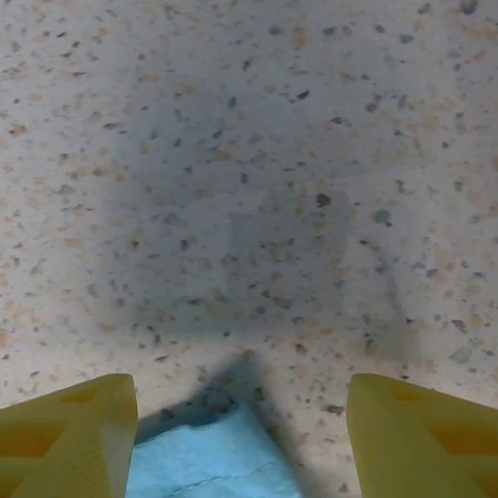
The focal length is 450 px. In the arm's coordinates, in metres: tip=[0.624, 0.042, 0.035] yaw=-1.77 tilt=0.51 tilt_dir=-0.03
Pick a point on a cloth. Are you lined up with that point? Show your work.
Cloth: at (226, 457)
Going straight down, the gripper lands at: (246, 376)
Offset right in the picture ≈ -0.004 m
Offset up in the picture ≈ -0.018 m
Picture right, in the arm's axes = (cos(yaw), sin(yaw)) = (cos(-1.77), sin(-1.77)) = (-0.198, -0.980)
Picture up, in the arm's axes = (-sin(yaw), cos(yaw)) = (0.980, -0.198)
Move = offset right · picture right + offset up · picture up = -0.004 · (-0.198, -0.980) + (-0.018) · (0.980, -0.198) = (-0.017, 0.007) m
Goal = tip + move = (0.624, 0.042) + (-0.017, 0.007) = (0.607, 0.049) m
Distance to move = √((-0.017)² + 0.007²) = 0.018 m
Lined up (within 0.02 m)? 0.018 < 0.02, so yes
